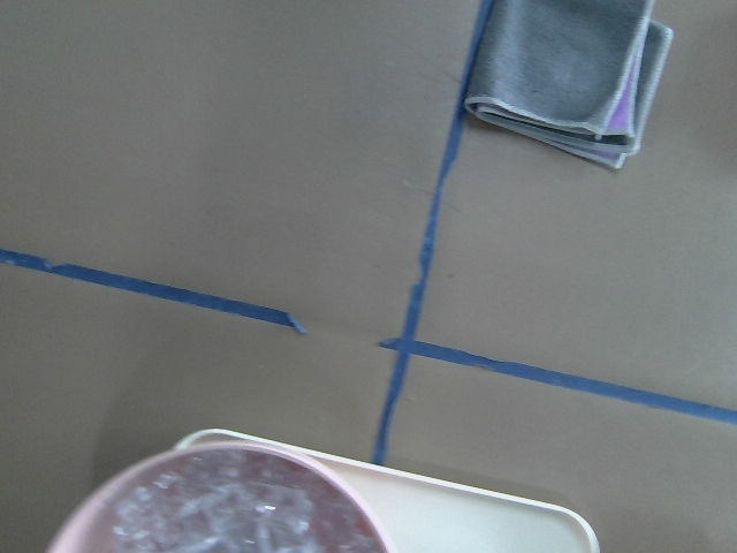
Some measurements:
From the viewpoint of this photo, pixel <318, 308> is 39.6 cm away.
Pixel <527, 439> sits 39.3 cm from the camera.
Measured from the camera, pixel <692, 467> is 39.5 cm away.
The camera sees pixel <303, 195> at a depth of 40.1 cm.
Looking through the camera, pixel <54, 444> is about 38.4 cm away.
